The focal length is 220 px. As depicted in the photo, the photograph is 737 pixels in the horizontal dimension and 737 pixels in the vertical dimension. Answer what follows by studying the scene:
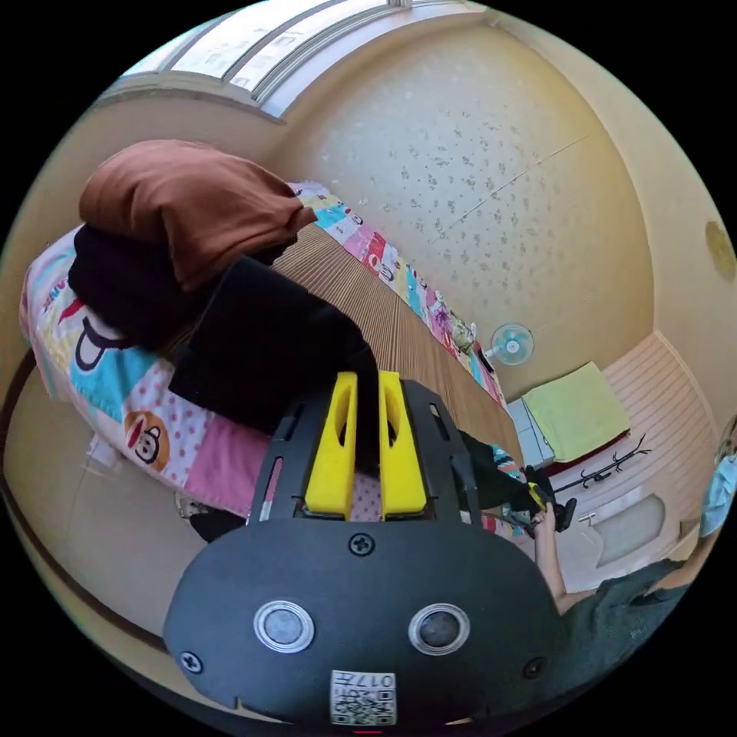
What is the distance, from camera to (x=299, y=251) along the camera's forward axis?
0.616 metres

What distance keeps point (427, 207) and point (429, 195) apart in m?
0.098

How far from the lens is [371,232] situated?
135.2 centimetres

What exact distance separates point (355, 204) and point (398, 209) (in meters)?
0.324

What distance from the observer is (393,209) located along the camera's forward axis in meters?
1.314

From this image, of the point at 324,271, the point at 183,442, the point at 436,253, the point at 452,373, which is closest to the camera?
the point at 183,442

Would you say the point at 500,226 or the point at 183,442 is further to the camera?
the point at 500,226

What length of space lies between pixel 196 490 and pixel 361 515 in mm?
268

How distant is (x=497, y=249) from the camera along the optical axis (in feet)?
4.563

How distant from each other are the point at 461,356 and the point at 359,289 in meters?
0.932

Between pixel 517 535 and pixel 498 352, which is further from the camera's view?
pixel 498 352

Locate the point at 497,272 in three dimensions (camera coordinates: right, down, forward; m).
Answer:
(1.082, -0.881, 1.518)

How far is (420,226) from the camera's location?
54.53 inches

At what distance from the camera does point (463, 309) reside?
181.2 cm

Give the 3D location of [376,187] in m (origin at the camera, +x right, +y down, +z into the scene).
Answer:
(0.046, -1.364, 1.207)

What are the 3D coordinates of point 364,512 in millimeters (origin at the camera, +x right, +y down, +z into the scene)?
(-11, 244, 343)

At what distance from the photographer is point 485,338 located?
197.8 cm

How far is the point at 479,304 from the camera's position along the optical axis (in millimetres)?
1750

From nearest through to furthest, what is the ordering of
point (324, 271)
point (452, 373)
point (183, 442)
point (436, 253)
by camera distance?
1. point (183, 442)
2. point (324, 271)
3. point (452, 373)
4. point (436, 253)

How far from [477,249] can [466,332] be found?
0.717 meters

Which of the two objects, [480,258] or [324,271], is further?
[480,258]

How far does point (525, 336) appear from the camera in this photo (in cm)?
155.6

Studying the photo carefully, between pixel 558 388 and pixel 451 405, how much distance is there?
2276 millimetres
